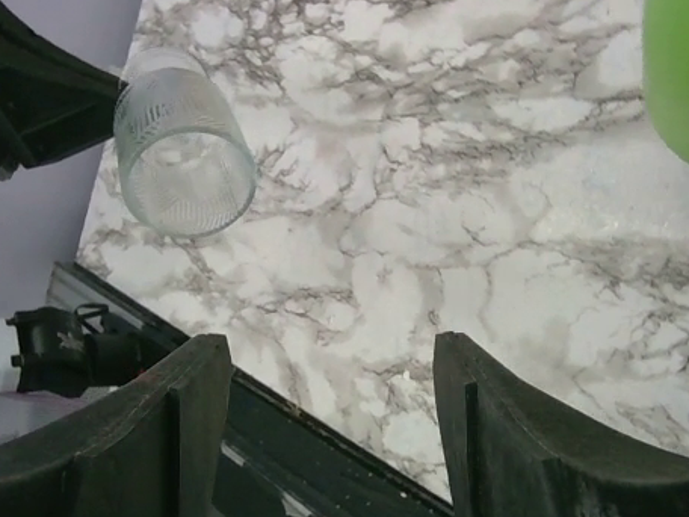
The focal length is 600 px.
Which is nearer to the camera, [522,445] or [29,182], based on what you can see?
[522,445]

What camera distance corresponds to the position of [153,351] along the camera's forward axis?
70.6 centimetres

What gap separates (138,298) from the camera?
75.2cm

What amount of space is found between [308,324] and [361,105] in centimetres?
20.7

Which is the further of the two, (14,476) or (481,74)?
(481,74)

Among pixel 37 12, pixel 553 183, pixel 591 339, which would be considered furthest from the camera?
pixel 37 12

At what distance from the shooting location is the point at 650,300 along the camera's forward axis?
1.182 feet

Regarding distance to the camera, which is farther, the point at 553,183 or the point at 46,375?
the point at 46,375

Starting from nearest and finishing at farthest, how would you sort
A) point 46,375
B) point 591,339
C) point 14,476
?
point 14,476 < point 591,339 < point 46,375

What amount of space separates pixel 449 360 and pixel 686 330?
280mm

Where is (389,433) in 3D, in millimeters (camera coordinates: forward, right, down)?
(475, 36, 140)

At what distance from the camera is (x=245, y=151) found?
30.2 centimetres

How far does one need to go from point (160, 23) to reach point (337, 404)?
0.590 metres

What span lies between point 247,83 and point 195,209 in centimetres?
39.9

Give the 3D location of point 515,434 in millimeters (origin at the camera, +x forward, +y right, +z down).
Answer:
(82, 24, 25)

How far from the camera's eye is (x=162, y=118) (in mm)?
287

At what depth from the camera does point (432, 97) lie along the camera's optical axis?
493 millimetres

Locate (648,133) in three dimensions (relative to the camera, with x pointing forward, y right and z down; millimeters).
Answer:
(375, 195, -80)

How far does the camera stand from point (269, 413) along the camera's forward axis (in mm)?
567

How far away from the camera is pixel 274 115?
0.625 metres

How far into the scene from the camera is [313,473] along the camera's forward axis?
0.520 metres

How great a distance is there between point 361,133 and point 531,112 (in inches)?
6.36

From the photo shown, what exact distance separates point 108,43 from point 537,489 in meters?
0.970
